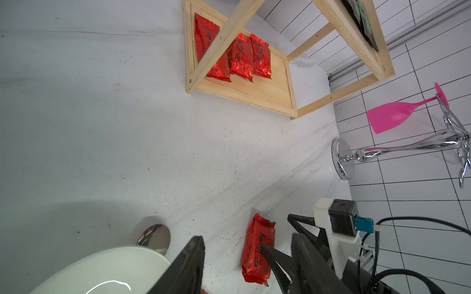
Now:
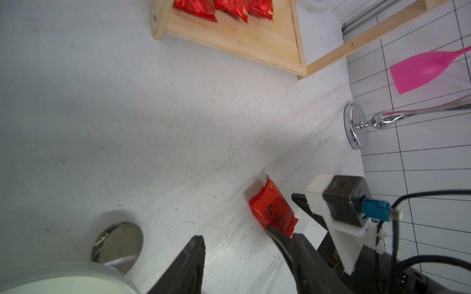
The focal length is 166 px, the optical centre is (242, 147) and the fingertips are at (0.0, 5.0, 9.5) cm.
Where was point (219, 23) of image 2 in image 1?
[232, 82]
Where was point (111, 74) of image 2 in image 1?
[158, 117]
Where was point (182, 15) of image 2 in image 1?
[208, 79]
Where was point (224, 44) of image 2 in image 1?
[234, 96]
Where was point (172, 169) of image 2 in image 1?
[193, 188]
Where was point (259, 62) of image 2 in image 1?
[260, 107]
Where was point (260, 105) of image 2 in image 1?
[260, 140]
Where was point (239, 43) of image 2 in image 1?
[245, 95]
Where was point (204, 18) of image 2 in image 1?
[222, 80]
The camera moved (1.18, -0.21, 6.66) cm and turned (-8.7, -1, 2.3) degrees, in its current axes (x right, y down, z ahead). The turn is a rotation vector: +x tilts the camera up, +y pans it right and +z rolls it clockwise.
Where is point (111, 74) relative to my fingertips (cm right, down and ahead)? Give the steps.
In image 1: (158, 117)
Lens distortion: small
With the camera's turn undone = (158, 117) rotated by (8.7, 1, -2.3) degrees = (157, 94)
Parallax in x = 157 - 111 = 46 px
Pixels from centre = 157 - 242 = -85 px
Depth = (focal length × move right - pixels from centre × move ahead) / parallax = (166 × 1.18 - (-85) × 6.66) / 46 = (195.88 - (-566.1)) / 46 = 761.98 / 46 = 16.6 cm
Right of the camera ≈ -13.2 cm
Down from the camera ≈ -6.9 cm
Offset = (right, down, depth) - fingertips = (-13.2, -6.9, 16.6) - (0.0, 5.0, 9.5) = (-13.2, -11.9, 7.1) cm
Is that point where the fingertips would close? no
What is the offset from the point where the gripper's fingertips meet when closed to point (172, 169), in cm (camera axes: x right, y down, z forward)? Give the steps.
In image 1: (193, 188)
Lens distortion: small
With the camera's turn undone = (193, 188) rotated by (8.7, 1, -2.3) degrees = (198, 164)
Parallax in x = 198 - 172 = 26 px
Pixels from centre = 198 - 242 = -44 px
Depth = (focal length × move right - pixels from centre × move ahead) / parallax = (166 × 1.18 - (-44) × 6.66) / 26 = (195.88 - (-293.04)) / 26 = 488.92 / 26 = 18.8 cm
Right of the camera = (x - centre x) × depth / focal length = (172 - 242) × 18.8 / 166 = -7.9 cm
Down from the camera = (y - centre y) × depth / focal length = (169 - 147) × 18.8 / 166 = 2.5 cm
Offset = (right, down, depth) - fingertips = (-7.9, 2.5, 18.8) - (0.0, 5.0, 9.5) = (-7.9, -2.5, 9.3) cm
Is that point where the fingertips would close? no
